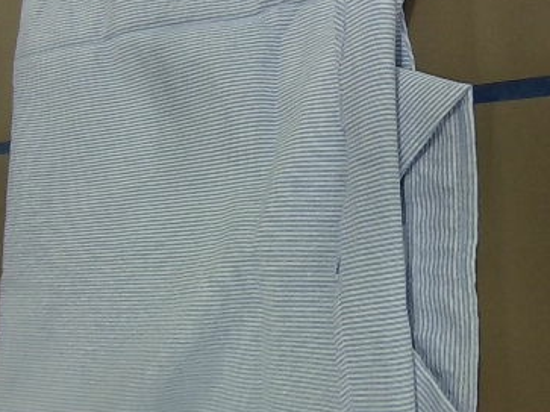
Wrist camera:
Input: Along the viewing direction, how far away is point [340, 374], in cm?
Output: Approx. 35.4 cm
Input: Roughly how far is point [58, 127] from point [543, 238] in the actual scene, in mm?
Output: Approx. 354 mm
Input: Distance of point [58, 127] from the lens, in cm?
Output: Approx. 52.1 cm
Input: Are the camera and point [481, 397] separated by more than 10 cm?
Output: Yep
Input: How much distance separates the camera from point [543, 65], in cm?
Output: Approx. 32.7 cm
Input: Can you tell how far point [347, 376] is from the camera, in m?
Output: Approx. 0.351 m
